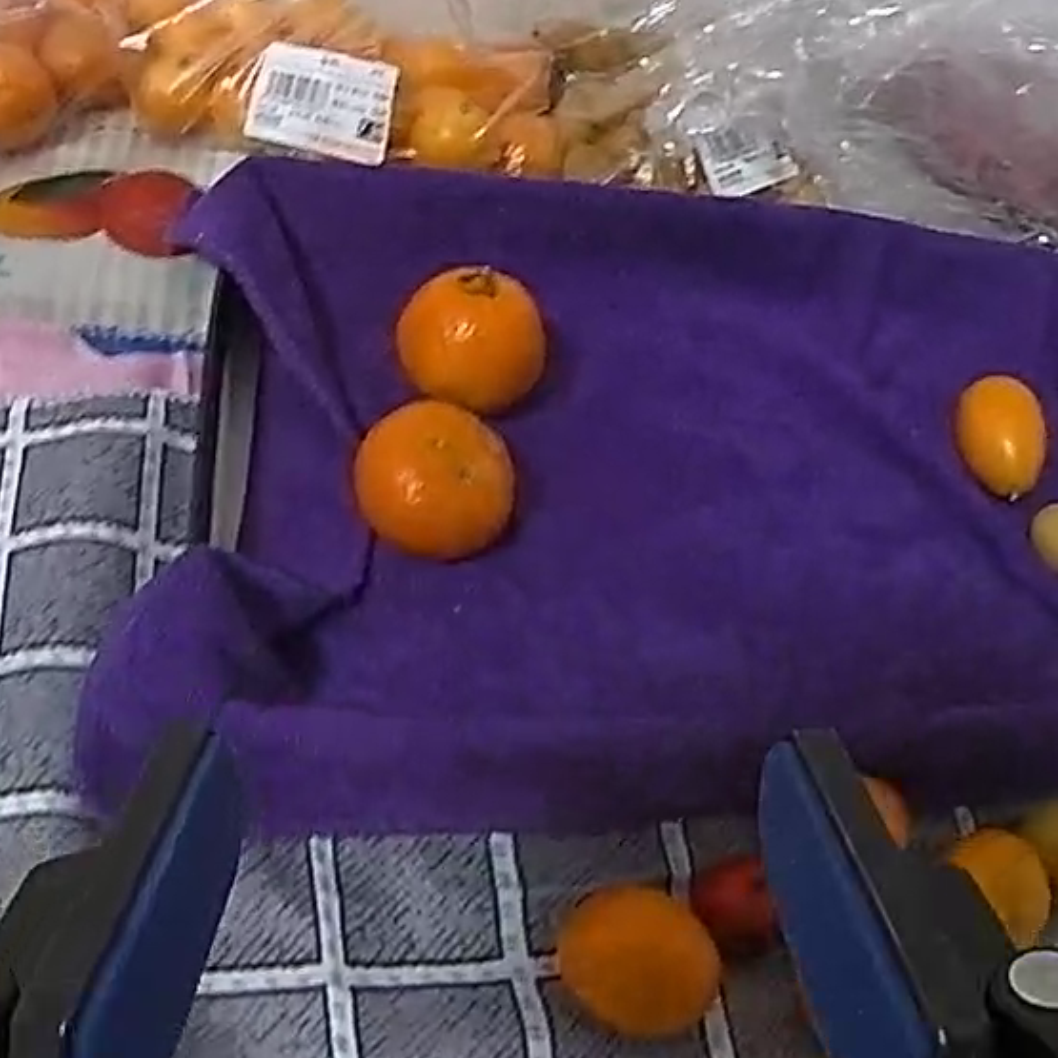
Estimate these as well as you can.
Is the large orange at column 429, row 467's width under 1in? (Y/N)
N
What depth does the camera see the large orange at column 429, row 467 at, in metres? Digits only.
0.293
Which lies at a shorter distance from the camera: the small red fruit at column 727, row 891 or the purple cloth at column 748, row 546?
small red fruit
